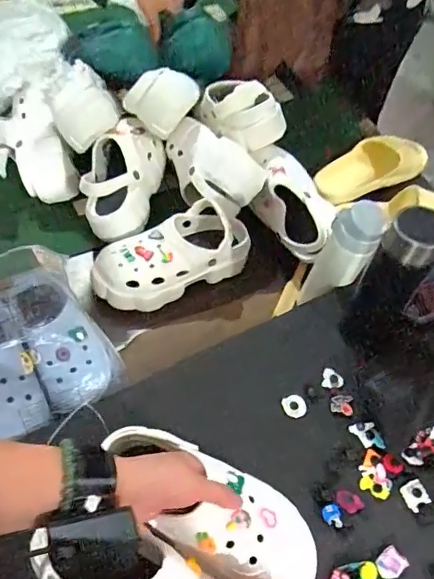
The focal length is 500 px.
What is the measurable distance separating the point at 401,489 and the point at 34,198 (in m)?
0.76

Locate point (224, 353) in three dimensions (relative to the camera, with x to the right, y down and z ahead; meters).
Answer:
(0.009, 0.090, 0.675)

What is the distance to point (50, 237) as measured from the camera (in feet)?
3.12

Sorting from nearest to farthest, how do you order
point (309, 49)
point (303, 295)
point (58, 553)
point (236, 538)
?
point (58, 553), point (236, 538), point (303, 295), point (309, 49)

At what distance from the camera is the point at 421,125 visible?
201.4 cm

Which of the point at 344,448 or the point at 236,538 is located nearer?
the point at 236,538

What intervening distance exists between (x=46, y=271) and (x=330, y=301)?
1.357 feet

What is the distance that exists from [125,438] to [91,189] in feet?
1.50

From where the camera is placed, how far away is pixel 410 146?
1042 mm

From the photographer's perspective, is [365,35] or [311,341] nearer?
[311,341]

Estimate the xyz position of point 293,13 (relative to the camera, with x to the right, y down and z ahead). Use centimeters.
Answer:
(14.3, -51.9, 107.0)

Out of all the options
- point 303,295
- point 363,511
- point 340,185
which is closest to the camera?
point 363,511

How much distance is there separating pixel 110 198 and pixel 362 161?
1.588 ft

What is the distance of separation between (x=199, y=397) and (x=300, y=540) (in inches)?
8.82

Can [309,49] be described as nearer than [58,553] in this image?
No

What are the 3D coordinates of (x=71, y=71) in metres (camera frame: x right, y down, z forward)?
(-0.235, -0.339, 0.854)

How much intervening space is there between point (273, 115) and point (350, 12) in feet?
1.40

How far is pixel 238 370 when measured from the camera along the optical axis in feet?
2.19

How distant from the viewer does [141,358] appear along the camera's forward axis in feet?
2.73

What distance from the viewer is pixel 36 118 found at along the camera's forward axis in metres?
0.91

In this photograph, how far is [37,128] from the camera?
931 millimetres

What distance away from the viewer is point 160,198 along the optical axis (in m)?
0.94

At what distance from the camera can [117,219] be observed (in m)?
0.87
